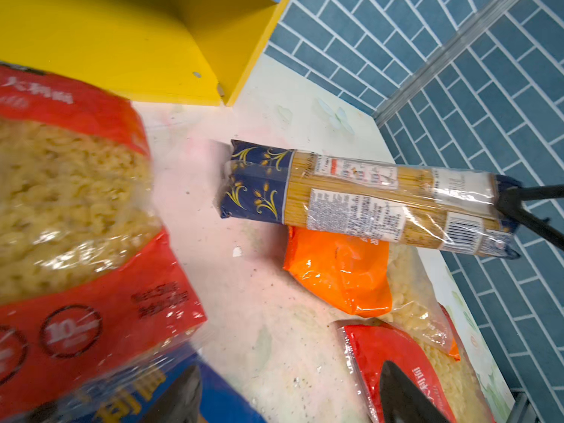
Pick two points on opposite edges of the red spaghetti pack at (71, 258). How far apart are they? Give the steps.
Real size ≈ 18.9 cm
Opposite edges: (71, 79), (71, 391)
Apparent size = 391 − 79 = 312 px
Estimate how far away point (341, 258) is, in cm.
28.6
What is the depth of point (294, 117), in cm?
45.9
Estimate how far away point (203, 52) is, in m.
0.349
